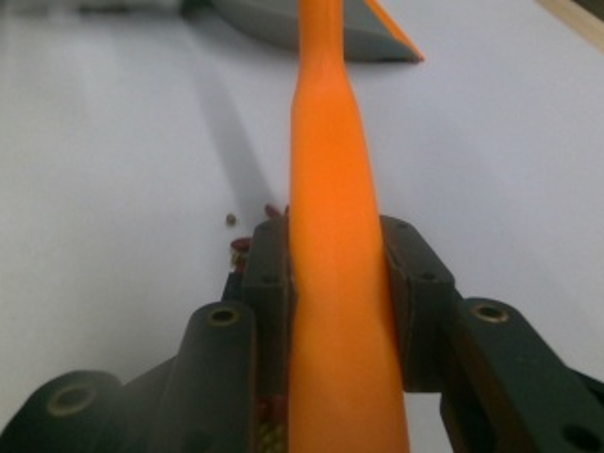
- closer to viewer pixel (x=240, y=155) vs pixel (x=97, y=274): pixel (x=97, y=274)
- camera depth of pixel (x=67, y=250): 162 millimeters
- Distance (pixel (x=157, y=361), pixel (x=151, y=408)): 87 millimeters
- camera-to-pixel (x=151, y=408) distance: 60 millimeters
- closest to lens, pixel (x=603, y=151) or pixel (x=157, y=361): pixel (x=157, y=361)
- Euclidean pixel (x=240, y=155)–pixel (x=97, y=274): 89 millimeters
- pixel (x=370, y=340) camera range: 77 millimeters
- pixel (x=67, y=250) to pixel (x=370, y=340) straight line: 138 millimeters
